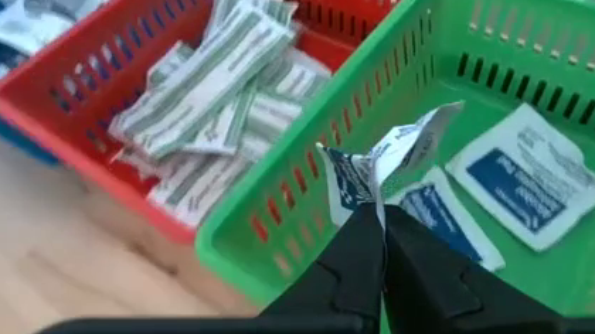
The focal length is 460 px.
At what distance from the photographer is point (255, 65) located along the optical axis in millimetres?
209

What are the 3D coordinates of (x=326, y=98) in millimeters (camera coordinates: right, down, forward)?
(10, -22, 149)

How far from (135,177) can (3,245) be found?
6.4cm

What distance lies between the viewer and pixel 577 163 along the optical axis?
177 mm

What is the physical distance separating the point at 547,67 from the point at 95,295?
20.3cm

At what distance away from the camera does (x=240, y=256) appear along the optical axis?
138 mm

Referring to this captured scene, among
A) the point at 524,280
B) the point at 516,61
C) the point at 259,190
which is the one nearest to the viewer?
the point at 259,190

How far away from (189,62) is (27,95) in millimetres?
66

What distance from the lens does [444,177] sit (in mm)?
186

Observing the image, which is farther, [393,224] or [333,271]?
[393,224]

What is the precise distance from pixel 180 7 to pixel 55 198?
4.16 inches

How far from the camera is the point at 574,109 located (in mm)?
182

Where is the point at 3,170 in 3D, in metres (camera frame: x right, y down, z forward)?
(-0.142, 0.001, 0.236)

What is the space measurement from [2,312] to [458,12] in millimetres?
220

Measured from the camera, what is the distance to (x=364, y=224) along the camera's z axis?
0.093m

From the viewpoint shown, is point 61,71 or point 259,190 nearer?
point 259,190

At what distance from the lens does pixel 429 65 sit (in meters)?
0.201

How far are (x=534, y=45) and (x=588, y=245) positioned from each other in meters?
0.080

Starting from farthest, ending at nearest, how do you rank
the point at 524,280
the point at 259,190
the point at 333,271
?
1. the point at 524,280
2. the point at 259,190
3. the point at 333,271

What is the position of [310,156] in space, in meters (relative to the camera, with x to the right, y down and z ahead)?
(0.005, -0.004, 0.152)

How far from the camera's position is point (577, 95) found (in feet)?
0.585

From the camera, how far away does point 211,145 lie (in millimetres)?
194
